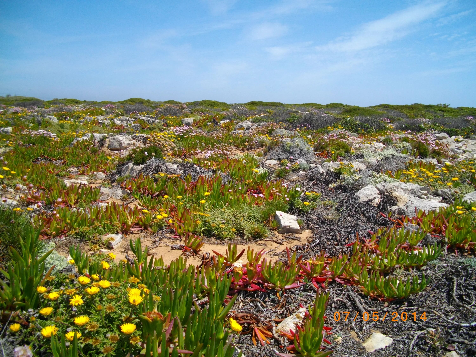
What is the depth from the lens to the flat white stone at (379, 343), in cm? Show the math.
Edges: (366, 350), (385, 335)
Physical size across the line of sight ≈ 19.7 cm
Apparent size = √((385 − 366)² + (350 − 335)²) = 24 px
Focal length ≈ 280 px
Depth = focal length × physical size / apparent size = 280 × 19.7 / 24 = 229.8 cm
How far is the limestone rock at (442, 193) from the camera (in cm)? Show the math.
Edges: (433, 192), (452, 196)
Physical size across the line of sight ≈ 36.7 cm
Apparent size = √((452 − 433)² + (196 − 192)²) = 19 px
Depth = focal length × physical size / apparent size = 280 × 36.7 / 19 = 540.8 cm
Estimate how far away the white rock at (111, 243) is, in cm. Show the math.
Edges: (102, 239), (121, 239)
Physical size across the line of sight ≈ 26.8 cm
Apparent size = 121 − 102 = 19 px
Depth = focal length × physical size / apparent size = 280 × 26.8 / 19 = 394.9 cm
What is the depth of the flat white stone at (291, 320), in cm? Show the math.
Edges: (277, 332), (306, 308)
Physical size across the line of sight ≈ 32.2 cm
Apparent size = √((306 − 277)² + (332 − 308)²) = 38 px
Depth = focal length × physical size / apparent size = 280 × 32.2 / 38 = 237.3 cm
